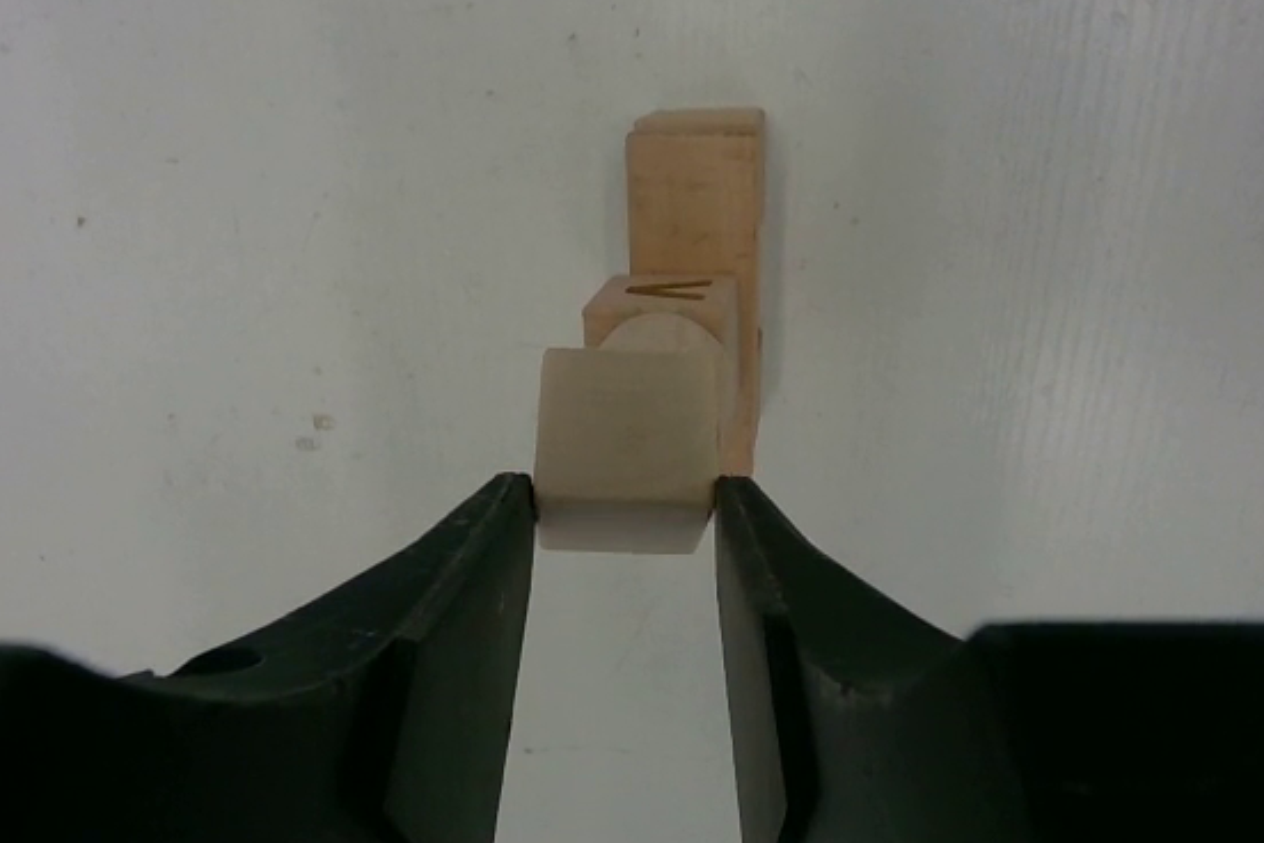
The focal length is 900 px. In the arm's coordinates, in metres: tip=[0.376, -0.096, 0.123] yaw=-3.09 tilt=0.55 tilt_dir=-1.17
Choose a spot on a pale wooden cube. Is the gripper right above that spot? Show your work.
Pale wooden cube: at (628, 470)
Where the gripper would land: (621, 534)
Error right in the picture ≈ 0.002 m
Error up in the picture ≈ 0.012 m
Picture right, in the arm's axes = (cos(yaw), sin(yaw)) = (cos(-3.09), sin(-3.09)) = (-0.999, -0.052)
Picture up, in the arm's axes = (-sin(yaw), cos(yaw)) = (0.052, -0.999)
Move = error right * picture right + error up * picture up = 0.002 * (-0.999, -0.052) + 0.012 * (0.052, -0.999) = (-0.001, -0.012) m
New position = tip + move = (0.376, -0.096) + (-0.001, -0.012) = (0.375, -0.108) m
Length of the move = sqrt((-0.001)^2 + (-0.012)^2) = 0.012 m
Lined up (within 0.02 m)? 0.012 < 0.02, so yes
